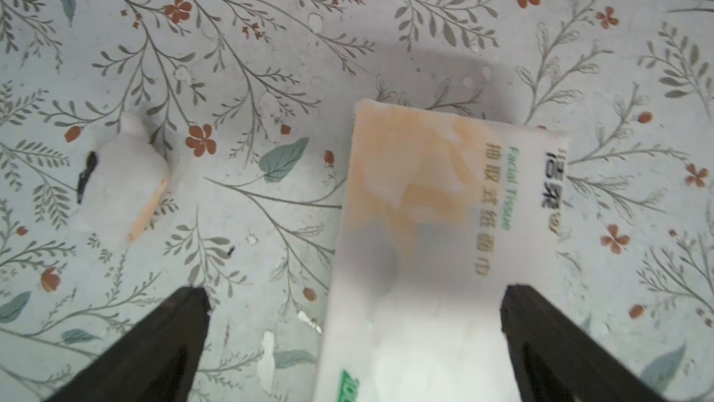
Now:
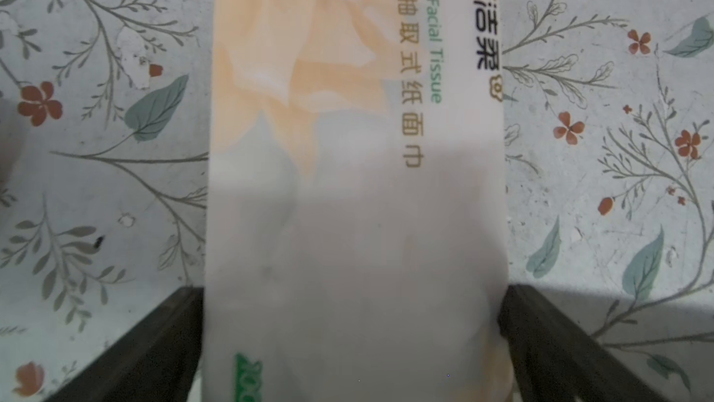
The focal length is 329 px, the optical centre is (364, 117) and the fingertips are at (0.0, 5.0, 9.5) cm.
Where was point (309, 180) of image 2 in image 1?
[407, 268]
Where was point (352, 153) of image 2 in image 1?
[439, 255]
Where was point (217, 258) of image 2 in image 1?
[337, 303]
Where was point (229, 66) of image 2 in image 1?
[361, 175]
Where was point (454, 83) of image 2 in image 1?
[521, 217]
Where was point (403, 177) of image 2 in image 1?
[473, 280]
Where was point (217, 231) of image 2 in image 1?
[339, 286]
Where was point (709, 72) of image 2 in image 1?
out of view
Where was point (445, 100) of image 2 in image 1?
[512, 229]
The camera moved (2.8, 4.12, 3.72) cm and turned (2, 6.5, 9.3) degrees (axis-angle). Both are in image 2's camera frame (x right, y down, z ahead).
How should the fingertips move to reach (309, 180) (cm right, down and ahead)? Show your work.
In image 1: (407, 268)
Lens distortion: small, but non-square pixels can throw off triangulation
Depth by eye ≈ 9.3 cm
Right of the camera = (x - centre x) × depth / focal length = (309 - 364) × 9.3 / 329 = -1.6 cm
Down from the camera = (y - centre y) × depth / focal length = (180 - 117) × 9.3 / 329 = 1.8 cm
From the fingertips = (right, down, depth) - fingertips = (-1.6, 1.8, 9.3) - (0.0, 5.0, 9.5) = (-1.6, -3.2, -0.2) cm
Between the fingers? no
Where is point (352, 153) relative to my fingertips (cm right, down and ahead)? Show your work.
In image 1: (439, 255)
Lens distortion: small, but non-square pixels can throw off triangulation
Depth by eye ≈ 9.5 cm
Right of the camera = (x - centre x) × depth / focal length = (352 - 364) × 9.5 / 329 = -0.3 cm
Down from the camera = (y - centre y) × depth / focal length = (153 - 117) × 9.5 / 329 = 1.0 cm
From the fingertips = (right, down, depth) - fingertips = (-0.3, 1.0, 9.5) - (0.0, 5.0, 9.5) = (-0.3, -4.0, 0.0) cm
Between the fingers? no
